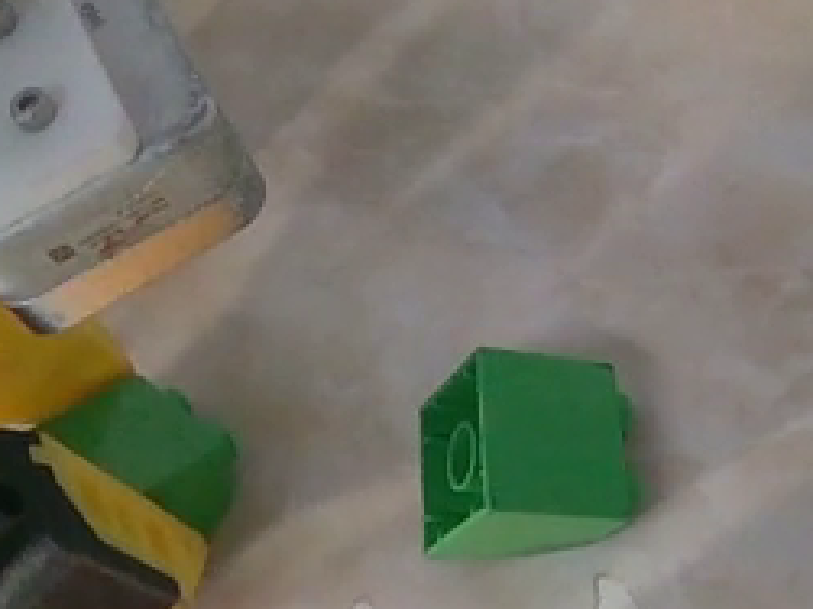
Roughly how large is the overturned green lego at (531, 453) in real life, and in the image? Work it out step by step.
True size: about 3.8 cm
Opposite edges: (531, 354), (531, 555)
Size in the image = 555 - 354 = 201 px
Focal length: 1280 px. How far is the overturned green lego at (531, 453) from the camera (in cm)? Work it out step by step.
Distance from the camera = focal length * true size / size in the image = 1280 * 3.8 / 201 = 24.2 cm
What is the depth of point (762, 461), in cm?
24.1
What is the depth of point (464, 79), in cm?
30.2
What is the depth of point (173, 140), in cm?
18.1
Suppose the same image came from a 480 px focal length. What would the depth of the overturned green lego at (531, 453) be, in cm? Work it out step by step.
Distance from the camera = focal length * true size / size in the image = 480 * 3.8 / 201 = 9.1 cm
